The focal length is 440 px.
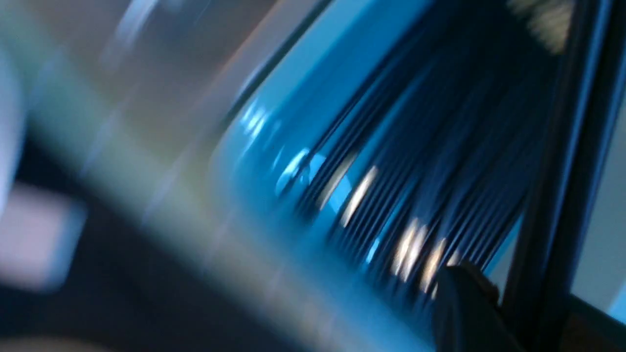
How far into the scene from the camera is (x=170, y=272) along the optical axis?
275mm

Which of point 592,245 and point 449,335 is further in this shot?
point 592,245

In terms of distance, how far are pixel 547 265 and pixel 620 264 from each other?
0.216 meters

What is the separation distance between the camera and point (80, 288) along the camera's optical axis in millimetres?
269

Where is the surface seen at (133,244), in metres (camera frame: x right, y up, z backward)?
(-0.109, -0.038, -0.272)

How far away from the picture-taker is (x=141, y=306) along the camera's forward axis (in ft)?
0.898

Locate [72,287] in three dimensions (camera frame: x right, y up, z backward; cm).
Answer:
(-14.5, -6.4, -26.9)

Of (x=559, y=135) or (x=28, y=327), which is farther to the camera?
(x=28, y=327)

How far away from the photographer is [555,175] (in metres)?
0.086

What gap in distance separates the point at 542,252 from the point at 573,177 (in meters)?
0.017

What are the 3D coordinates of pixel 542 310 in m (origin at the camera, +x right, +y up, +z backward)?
(0.052, -0.029, -0.100)

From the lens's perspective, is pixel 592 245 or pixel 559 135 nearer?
pixel 559 135

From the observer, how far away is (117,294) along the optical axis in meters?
0.272

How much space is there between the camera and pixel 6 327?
0.863 feet

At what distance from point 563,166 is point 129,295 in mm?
257

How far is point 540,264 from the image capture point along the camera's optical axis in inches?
3.76

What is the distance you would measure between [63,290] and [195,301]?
78 mm

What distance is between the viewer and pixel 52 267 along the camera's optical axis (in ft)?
0.874

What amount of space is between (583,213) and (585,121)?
1.8 cm

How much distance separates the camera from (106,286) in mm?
271

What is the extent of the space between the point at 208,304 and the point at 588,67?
0.813ft
